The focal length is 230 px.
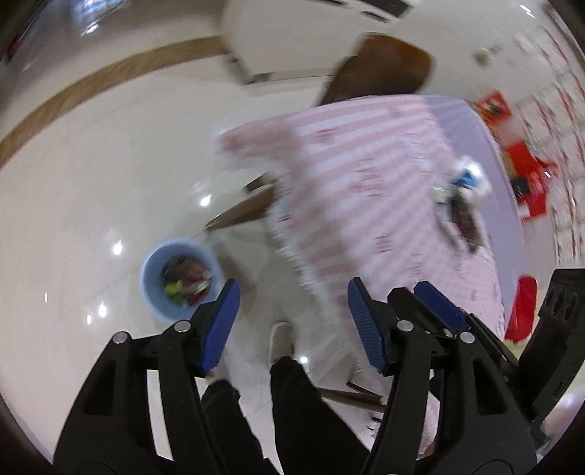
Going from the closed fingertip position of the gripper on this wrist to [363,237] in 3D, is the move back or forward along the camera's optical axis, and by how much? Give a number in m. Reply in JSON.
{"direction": "forward", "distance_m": 0.108}

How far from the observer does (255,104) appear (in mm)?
1065

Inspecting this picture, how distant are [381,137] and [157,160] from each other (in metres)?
0.887

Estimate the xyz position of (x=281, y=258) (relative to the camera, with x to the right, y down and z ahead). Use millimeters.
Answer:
(-56, 142, 947)

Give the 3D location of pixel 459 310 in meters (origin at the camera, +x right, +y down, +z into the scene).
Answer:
(0.132, 0.069, 0.136)

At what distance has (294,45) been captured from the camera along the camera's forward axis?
90.8 centimetres

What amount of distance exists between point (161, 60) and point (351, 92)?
1277 millimetres

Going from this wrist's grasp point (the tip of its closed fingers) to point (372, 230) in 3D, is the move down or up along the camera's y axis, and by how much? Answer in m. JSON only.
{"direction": "up", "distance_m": 0.028}

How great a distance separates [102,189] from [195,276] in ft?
1.833

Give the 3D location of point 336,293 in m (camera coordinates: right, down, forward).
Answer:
(0.054, 0.088, 0.278)

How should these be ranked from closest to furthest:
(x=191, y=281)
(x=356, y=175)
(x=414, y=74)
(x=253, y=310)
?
(x=356, y=175) < (x=414, y=74) < (x=191, y=281) < (x=253, y=310)

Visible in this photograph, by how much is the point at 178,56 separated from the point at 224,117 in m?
0.598

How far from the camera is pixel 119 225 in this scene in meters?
0.693

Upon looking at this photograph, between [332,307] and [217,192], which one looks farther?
[217,192]

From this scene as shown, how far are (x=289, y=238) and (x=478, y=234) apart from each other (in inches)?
12.61

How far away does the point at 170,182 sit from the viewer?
818mm

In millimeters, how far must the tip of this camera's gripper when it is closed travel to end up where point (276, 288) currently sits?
814

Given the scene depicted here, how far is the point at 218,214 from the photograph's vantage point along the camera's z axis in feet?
2.878

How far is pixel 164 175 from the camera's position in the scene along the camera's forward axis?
0.812 meters

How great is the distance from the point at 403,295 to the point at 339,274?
0.442ft

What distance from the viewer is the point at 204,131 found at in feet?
3.026

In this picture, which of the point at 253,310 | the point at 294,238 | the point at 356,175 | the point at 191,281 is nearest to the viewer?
the point at 356,175

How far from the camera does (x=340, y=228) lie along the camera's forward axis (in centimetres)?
23.2

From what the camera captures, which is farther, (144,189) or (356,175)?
(144,189)

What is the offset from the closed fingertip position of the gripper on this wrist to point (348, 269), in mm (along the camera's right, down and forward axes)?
(60, 15, 112)

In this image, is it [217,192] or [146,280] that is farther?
[217,192]

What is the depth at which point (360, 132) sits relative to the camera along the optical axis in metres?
0.275
